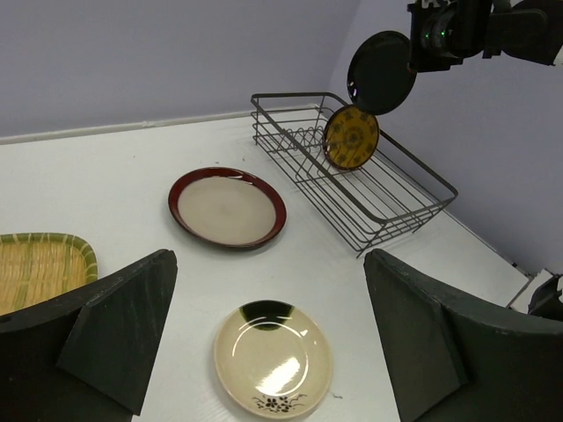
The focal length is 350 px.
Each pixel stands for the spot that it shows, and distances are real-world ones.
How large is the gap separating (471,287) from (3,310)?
71.3 centimetres

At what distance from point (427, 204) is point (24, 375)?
0.843 metres

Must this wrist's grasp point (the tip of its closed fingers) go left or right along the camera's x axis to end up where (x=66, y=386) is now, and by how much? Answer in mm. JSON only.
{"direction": "left", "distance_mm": 43}

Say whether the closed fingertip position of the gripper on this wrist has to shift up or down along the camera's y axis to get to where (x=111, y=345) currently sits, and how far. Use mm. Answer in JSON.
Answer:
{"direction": "down", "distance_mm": 20}

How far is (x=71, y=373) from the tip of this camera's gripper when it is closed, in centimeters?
8.6

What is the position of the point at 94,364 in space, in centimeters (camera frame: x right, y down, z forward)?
(-4.8, 3.8, 8.6)

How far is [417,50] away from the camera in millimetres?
484

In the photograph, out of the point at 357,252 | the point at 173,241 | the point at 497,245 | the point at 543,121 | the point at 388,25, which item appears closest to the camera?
the point at 173,241

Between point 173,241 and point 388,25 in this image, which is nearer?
point 173,241

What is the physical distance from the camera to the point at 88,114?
2.226 ft

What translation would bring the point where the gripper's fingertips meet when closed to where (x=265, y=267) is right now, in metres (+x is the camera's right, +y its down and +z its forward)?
(-0.023, 0.064, 0.388)

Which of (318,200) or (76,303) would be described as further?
(318,200)

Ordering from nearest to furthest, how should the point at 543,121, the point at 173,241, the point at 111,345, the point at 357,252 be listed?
the point at 111,345 → the point at 173,241 → the point at 357,252 → the point at 543,121

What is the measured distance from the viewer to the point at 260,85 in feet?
2.939

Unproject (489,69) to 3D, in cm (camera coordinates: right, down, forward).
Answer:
(43.0, -30.8, 71.2)

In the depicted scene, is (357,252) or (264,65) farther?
(264,65)

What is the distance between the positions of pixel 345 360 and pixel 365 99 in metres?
0.424

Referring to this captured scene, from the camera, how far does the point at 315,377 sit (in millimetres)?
431

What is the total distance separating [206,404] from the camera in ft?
1.234

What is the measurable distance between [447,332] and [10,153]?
0.705 m

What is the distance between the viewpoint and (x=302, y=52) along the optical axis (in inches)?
35.41

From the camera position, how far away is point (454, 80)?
77.2 cm

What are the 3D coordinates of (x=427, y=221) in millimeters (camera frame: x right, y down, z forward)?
(292, 10, 699)

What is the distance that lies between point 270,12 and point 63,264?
661 millimetres

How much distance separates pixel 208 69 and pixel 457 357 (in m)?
0.811

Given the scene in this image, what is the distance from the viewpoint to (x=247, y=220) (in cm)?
59.9

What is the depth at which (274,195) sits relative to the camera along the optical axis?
646 mm
